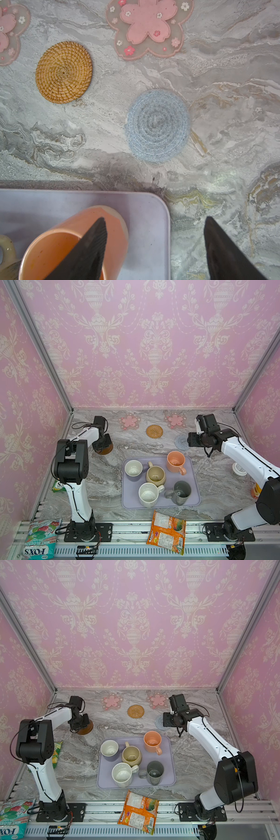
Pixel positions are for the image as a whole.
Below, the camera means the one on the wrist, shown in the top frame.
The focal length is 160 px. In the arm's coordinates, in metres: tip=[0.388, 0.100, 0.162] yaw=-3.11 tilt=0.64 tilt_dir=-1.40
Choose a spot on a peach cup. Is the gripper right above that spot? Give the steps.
Peach cup: pixel (45, 254)
Spot straight below the gripper: (163, 190)
Offset right in the image ≈ -0.131 m
Offset up in the image ≈ -0.059 m
Image right, in the arm's axes = (cos(yaw), sin(yaw)) = (cos(-3.11), sin(-3.11)) = (-1.000, -0.032)
Image up, in the arm's axes = (-sin(yaw), cos(yaw)) = (0.032, -1.000)
Move = offset right × image right + offset up × image up = -0.131 × (-1.000, -0.032) + (-0.059) × (0.032, -1.000) = (0.129, 0.063) m
Goal = tip + move = (0.388, 0.100) + (0.129, 0.063) = (0.517, 0.163) m
Length of the move = √(0.129² + 0.063²) = 0.144 m
Lined up (within 0.02 m)? 0.144 ≥ 0.02, so no
